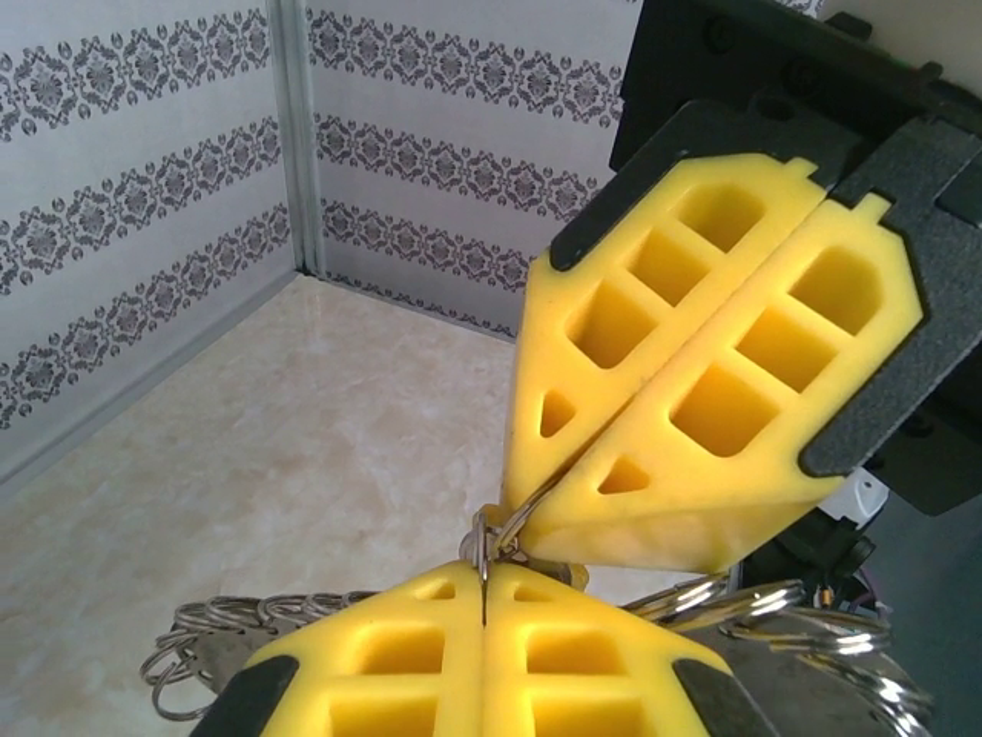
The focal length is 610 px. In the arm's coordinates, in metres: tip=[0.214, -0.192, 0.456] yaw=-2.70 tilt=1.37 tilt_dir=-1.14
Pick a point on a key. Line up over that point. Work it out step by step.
Key: at (484, 553)
Spot straight below the gripper: (485, 593)
Offset right in the image ≈ -0.001 m
Offset up in the image ≈ 0.000 m
Image right, in the arm's axes = (cos(yaw), sin(yaw)) = (cos(-2.70), sin(-2.70)) = (-0.904, -0.427)
Image up, in the arm's axes = (-sin(yaw), cos(yaw)) = (0.427, -0.904)
Move = offset right × image right + offset up × image up = -0.001 × (-0.904, -0.427) + 0.000 × (0.427, -0.904) = (0.001, 0.000) m
Goal = tip + move = (0.214, -0.192) + (0.001, 0.000) = (0.215, -0.192) m
Distance to move = √(0.001² + 0.000²) = 0.001 m
Lined up before moving (within 0.02 m)? 0.001 < 0.02, so yes
